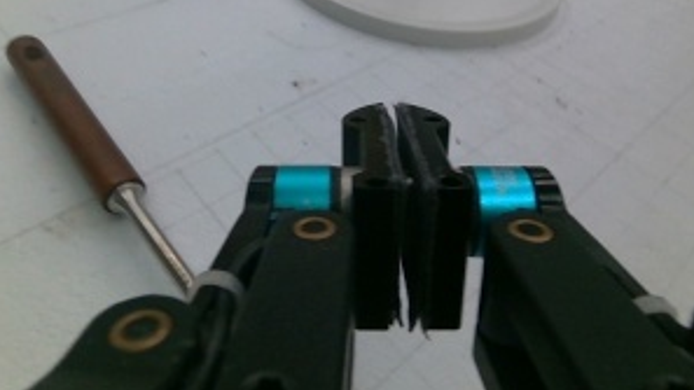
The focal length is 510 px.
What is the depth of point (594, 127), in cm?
27.1
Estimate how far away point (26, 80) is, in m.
0.237
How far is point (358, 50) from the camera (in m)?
0.303
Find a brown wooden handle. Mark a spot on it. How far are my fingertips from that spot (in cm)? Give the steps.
Where the fingertips would meet: at (384, 157), depth ≈ 11.4 cm
Brown wooden handle: at (106, 164), depth ≈ 19.7 cm
Forward = object depth − fingertip depth = 19.7 − 11.4 = 8.3 cm
Right of the fingertips ≈ -10.1 cm
Down from the fingertips ≈ 0.8 cm
Straight-line distance = √(forward² + right² + down²) = √(8.3² + (-10.1)² + 0.8²) = 13.1 cm
